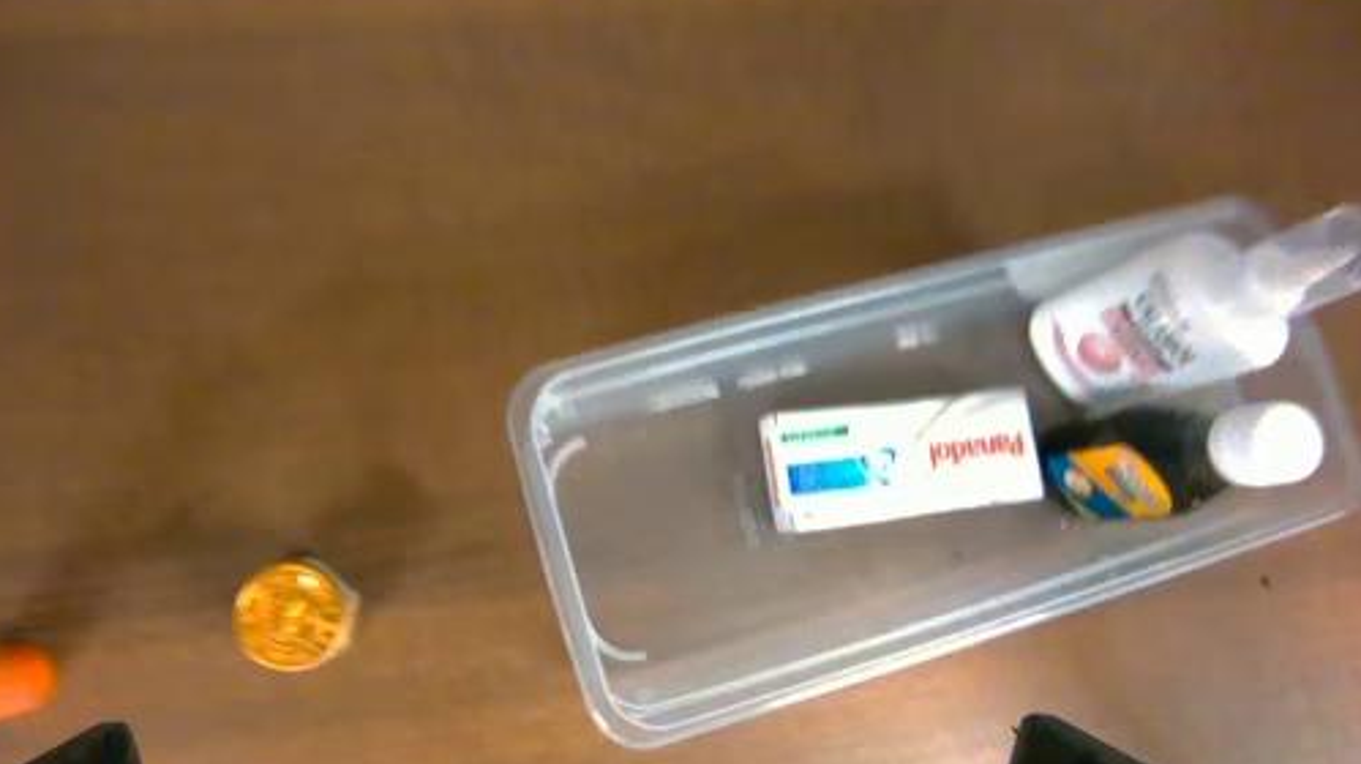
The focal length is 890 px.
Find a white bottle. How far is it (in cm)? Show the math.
Position in the image: (1171, 326)
Opposite edges: (1200, 234), (1233, 375)
Size in the image = sqrt((1233 - 1200)**2 + (375 - 234)**2) = 145 px
True size ~ 5.8 cm
Distance from the camera = focal length * true size / size in the image = 890 * 5.8 / 145 = 35.6 cm
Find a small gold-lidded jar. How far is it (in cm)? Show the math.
Position in the image: (298, 601)
Opposite edges: (235, 613), (355, 613)
Size in the image = 355 - 235 = 120 px
True size ~ 4.3 cm
Distance from the camera = focal length * true size / size in the image = 890 * 4.3 / 120 = 31.9 cm
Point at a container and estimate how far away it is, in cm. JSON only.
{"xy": [729, 618], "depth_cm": 40.2}
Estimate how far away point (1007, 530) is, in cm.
42.8
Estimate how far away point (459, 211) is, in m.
0.414
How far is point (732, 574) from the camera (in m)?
0.405
